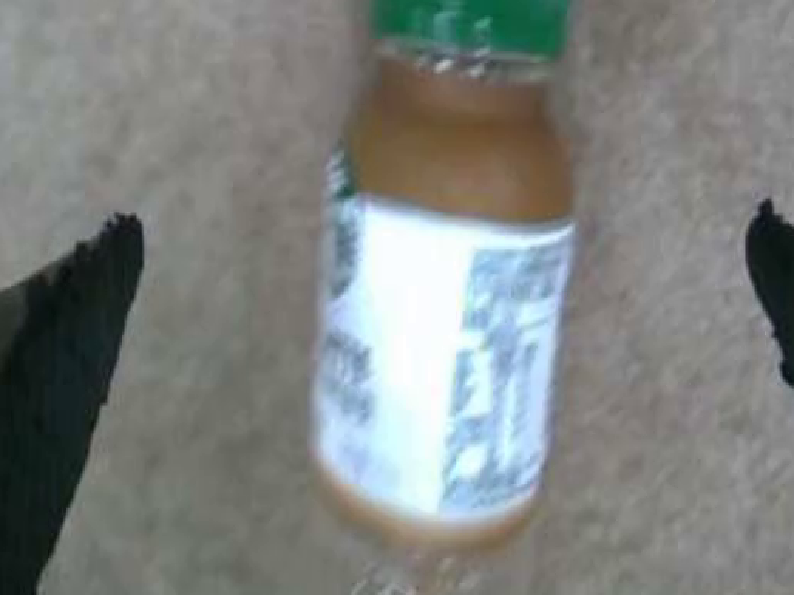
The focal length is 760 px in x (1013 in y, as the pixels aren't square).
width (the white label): 1.9 inches
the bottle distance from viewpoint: 5.4 inches
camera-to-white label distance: 5.5 inches
